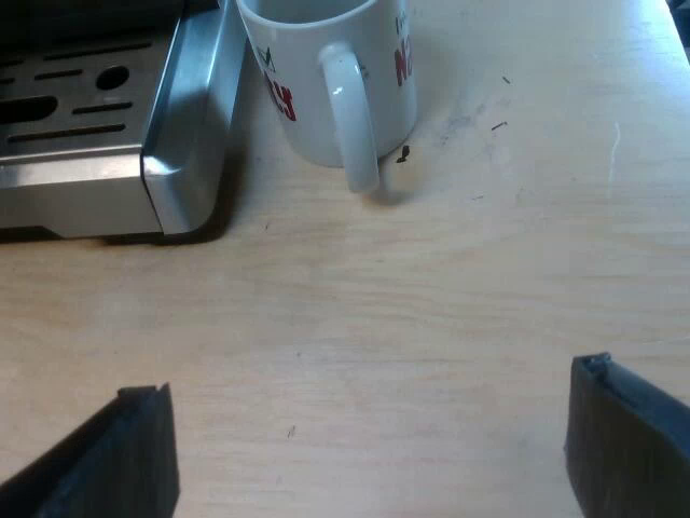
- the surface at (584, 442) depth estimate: 0.100 metres.
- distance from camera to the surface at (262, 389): 0.307 metres.
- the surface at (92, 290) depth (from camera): 0.355 metres.
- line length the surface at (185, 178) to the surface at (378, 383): 0.139 metres.
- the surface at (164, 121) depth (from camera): 0.338 metres.
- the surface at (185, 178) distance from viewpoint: 0.328 metres.
